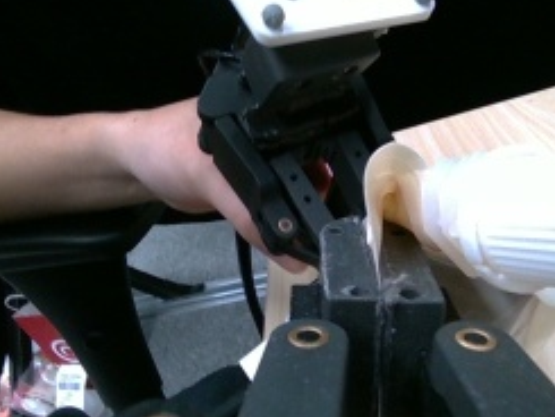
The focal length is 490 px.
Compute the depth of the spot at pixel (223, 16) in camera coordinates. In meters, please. Somewhere near 0.98 meters.
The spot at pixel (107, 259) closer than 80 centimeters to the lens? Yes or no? Yes.
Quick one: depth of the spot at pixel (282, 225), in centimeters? Looks like 19 centimeters.
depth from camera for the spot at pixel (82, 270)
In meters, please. 0.37 meters or so.
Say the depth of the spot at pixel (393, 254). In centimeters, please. It's roughly 9 centimeters from the lens.
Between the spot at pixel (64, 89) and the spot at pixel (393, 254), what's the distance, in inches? Approximately 47 inches.
